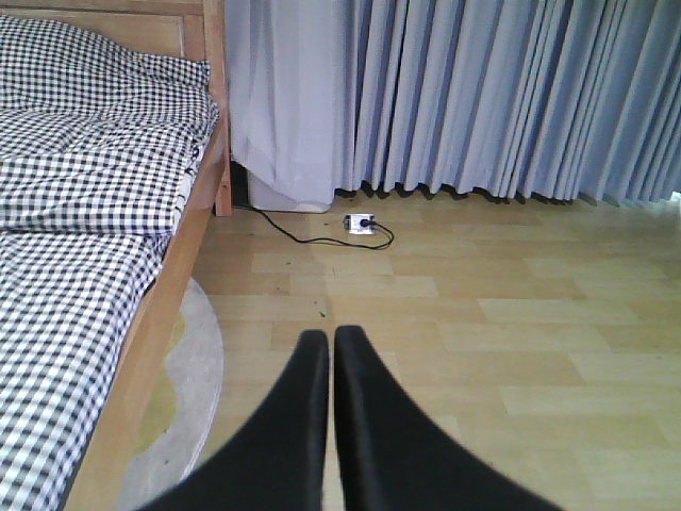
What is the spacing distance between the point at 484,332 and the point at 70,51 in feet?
4.90

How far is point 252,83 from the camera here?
1.94 metres

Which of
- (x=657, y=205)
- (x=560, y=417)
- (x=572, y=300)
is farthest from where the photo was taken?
(x=657, y=205)

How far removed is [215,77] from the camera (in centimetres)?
182.5

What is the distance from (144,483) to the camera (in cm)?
107.5

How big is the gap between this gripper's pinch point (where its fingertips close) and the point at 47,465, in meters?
0.62

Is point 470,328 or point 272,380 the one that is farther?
point 470,328

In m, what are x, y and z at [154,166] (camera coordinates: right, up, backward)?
(-0.365, 0.140, -1.104)

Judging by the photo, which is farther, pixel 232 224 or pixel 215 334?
pixel 232 224

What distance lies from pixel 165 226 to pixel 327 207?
3.885 ft

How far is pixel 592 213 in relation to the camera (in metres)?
2.33

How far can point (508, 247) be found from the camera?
79.48 inches

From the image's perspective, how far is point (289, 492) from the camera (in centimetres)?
6.1

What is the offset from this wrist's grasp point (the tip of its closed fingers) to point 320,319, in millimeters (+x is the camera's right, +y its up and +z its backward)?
(-26, -228, -1456)

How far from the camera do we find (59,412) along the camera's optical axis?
0.65 m

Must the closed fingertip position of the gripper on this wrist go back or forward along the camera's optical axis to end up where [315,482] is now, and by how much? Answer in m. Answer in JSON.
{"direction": "back", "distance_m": 0.054}

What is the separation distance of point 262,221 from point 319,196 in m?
0.25

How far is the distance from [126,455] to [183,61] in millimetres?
1331

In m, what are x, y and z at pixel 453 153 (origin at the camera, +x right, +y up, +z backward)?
(0.538, 0.345, -2.282)

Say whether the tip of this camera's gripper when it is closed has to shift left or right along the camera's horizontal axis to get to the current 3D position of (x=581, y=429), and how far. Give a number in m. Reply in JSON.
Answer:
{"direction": "right", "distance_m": 0.606}

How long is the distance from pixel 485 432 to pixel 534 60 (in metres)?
1.45

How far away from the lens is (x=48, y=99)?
148.7cm

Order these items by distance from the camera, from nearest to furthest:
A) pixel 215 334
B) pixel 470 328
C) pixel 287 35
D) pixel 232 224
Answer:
pixel 215 334
pixel 470 328
pixel 287 35
pixel 232 224

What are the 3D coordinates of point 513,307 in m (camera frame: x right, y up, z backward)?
(0.587, -0.235, -1.692)

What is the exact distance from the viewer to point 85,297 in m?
0.82

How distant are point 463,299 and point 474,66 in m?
0.96

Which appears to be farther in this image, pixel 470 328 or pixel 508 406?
pixel 470 328
